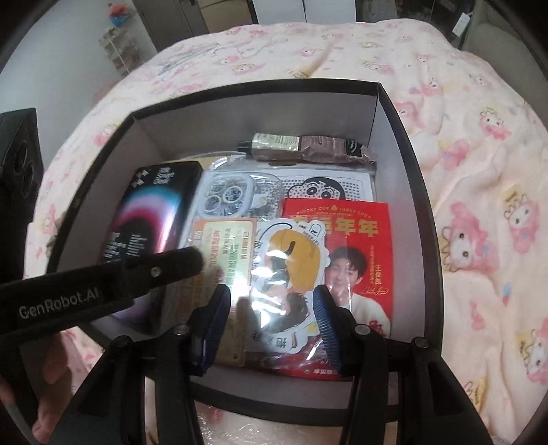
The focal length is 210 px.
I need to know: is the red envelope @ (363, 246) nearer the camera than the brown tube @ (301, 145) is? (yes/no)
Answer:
yes
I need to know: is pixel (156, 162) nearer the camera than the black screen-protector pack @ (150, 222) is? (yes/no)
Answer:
no
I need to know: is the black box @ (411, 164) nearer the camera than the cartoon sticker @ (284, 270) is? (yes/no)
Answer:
yes
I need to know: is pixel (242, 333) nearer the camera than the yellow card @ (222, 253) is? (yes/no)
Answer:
yes
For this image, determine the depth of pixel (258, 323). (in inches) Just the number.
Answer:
5.3
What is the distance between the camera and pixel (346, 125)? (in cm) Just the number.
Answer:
18.9
